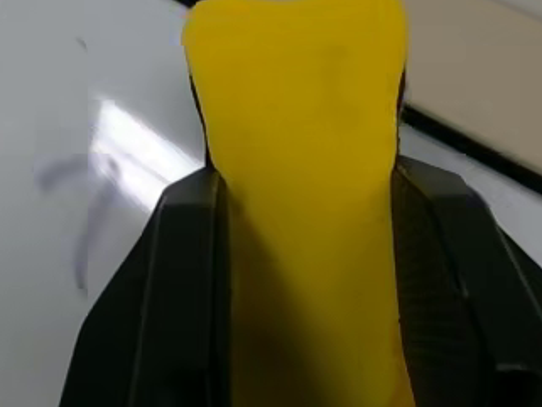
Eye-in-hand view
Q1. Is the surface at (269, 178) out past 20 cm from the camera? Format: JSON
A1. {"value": false}

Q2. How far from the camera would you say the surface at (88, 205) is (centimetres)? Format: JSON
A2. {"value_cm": 14.5}

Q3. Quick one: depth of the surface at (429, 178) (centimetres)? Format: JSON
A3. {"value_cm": 9.3}

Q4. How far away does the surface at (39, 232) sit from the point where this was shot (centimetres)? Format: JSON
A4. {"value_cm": 14.4}

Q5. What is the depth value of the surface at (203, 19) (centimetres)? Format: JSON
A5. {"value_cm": 10.5}

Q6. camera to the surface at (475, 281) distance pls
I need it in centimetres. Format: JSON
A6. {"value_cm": 7.1}

